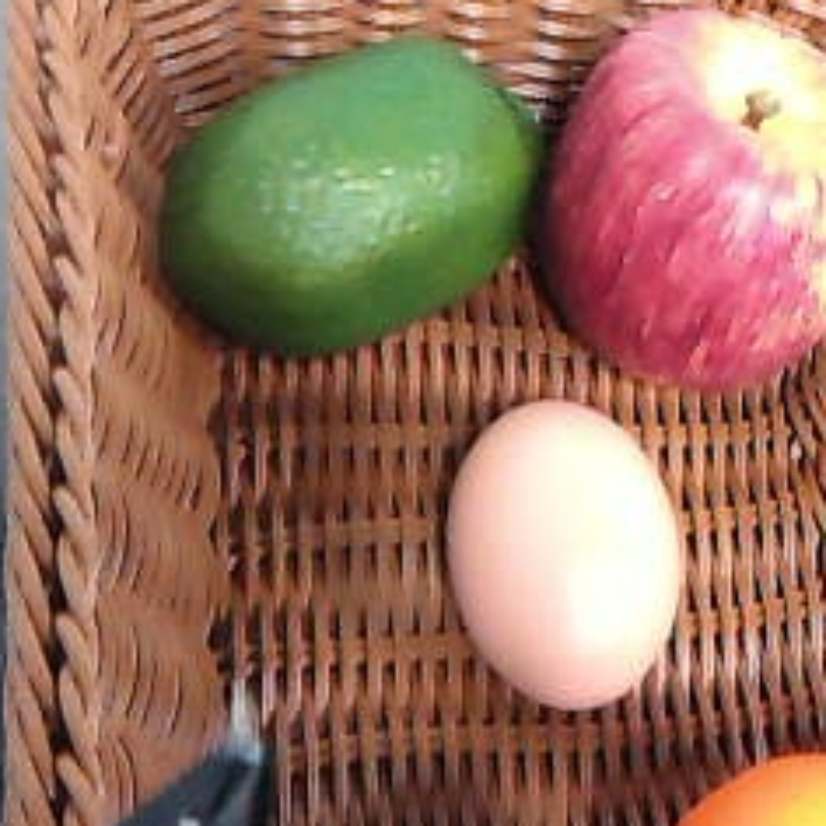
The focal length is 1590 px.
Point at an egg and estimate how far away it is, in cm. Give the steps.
Pixel: (561, 516)
Edge pixels: (565, 404), (565, 708)
Apparent span = 708 - 404 = 304 px
True span ~ 5.9 cm
Distance from the camera = focal length * true span / apparent span = 1590 * 5.9 / 304 = 30.9 cm
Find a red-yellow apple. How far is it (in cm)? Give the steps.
Pixel: (726, 166)
Edge pixels: (632, 369), (796, 40)
Apparent span = sqrt((796 - 632)**2 + (369 - 40)**2) = 368 px
True span ~ 7.5 cm
Distance from the camera = focal length * true span / apparent span = 1590 * 7.5 / 368 = 32.4 cm
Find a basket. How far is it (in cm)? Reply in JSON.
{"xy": [222, 509], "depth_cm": 31.2}
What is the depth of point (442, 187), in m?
0.30
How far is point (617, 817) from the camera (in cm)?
31.1
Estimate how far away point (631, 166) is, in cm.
30.5
